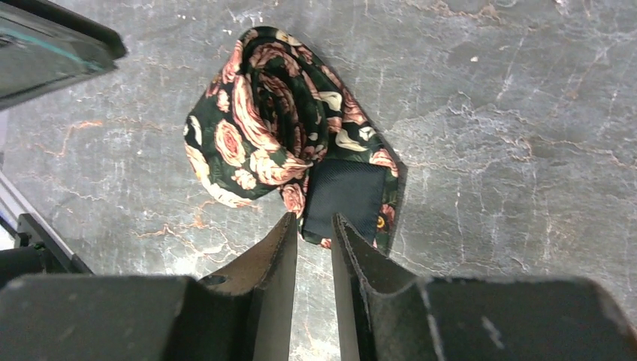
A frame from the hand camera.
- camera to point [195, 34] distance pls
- about 10.5 in
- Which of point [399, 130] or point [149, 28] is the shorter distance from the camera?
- point [399, 130]
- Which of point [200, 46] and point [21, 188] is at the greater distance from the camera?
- point [21, 188]
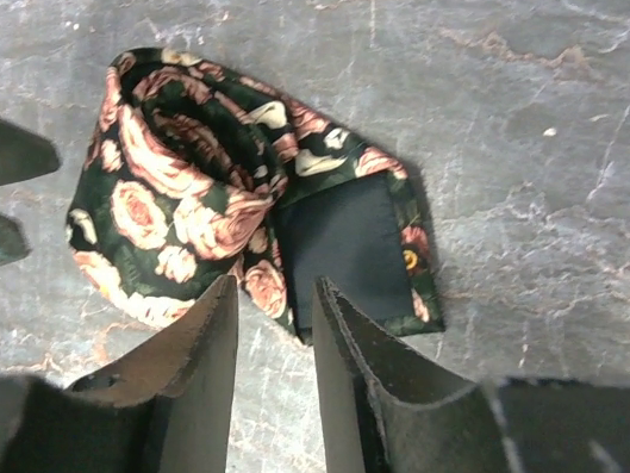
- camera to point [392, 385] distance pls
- about 2.9 in
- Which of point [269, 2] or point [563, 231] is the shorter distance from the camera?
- point [563, 231]
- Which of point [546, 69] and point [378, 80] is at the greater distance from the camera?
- point [378, 80]
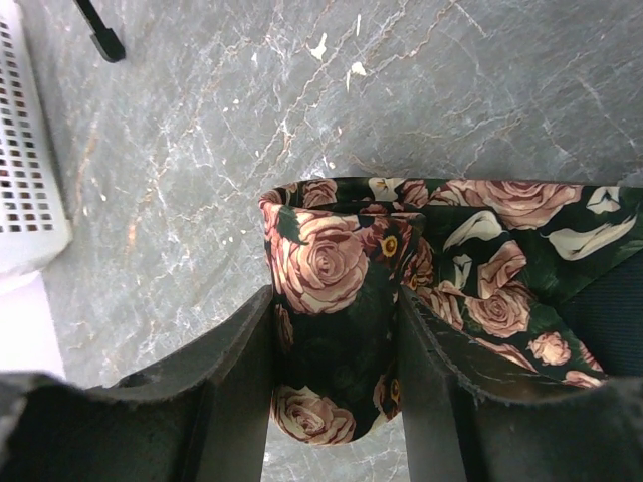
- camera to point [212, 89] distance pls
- about 9.9 in
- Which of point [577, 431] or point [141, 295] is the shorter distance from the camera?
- point [577, 431]
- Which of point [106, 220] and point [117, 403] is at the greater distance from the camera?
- point [106, 220]
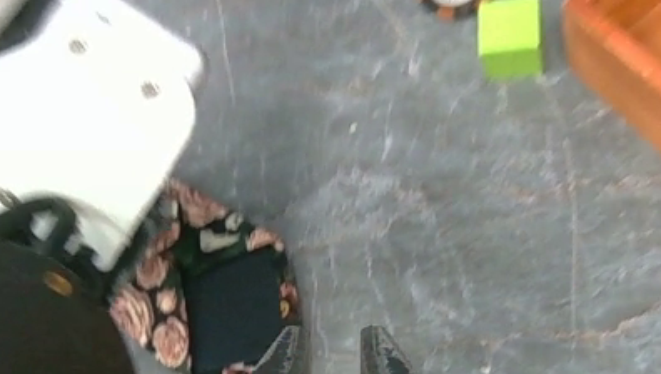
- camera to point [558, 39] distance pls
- about 12.8 in
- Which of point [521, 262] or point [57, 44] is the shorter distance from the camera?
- point [57, 44]
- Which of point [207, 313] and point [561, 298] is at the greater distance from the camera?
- point [207, 313]
